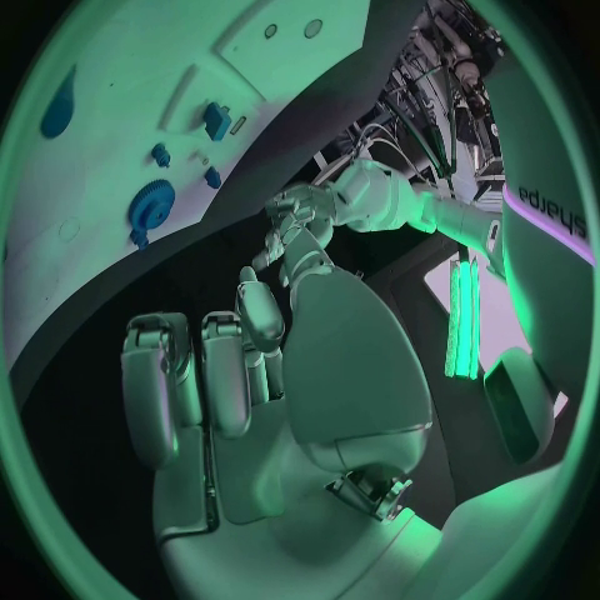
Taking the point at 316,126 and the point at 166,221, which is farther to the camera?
the point at 316,126

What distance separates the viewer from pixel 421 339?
149.7cm

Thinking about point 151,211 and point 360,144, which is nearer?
point 151,211

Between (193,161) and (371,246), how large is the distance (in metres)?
3.05

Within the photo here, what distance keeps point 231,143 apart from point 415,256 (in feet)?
9.93

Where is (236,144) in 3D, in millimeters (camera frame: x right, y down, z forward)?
(-84, -179, 194)

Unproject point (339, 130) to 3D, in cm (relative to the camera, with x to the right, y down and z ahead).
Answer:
(14.9, -46.1, 45.0)

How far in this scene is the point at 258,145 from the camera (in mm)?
242

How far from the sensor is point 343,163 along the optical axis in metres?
1.22

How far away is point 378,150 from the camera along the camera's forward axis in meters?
1.08

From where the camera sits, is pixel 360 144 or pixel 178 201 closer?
pixel 178 201

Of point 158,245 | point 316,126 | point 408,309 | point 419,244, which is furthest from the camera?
point 419,244

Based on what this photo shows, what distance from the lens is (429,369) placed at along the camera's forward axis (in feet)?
4.11

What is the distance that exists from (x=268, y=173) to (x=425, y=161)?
1.28m

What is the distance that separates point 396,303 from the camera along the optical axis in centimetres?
208.7

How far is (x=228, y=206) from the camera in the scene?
1.268 ft

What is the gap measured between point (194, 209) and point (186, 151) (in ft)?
0.43

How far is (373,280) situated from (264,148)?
2937 mm

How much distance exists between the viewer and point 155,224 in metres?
0.15

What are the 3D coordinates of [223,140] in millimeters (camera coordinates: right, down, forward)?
(-91, -161, 164)

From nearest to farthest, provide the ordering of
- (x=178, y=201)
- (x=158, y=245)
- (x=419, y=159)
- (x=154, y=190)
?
(x=154, y=190) → (x=178, y=201) → (x=158, y=245) → (x=419, y=159)

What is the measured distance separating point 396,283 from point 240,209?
100.04 inches

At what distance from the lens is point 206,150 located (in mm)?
159
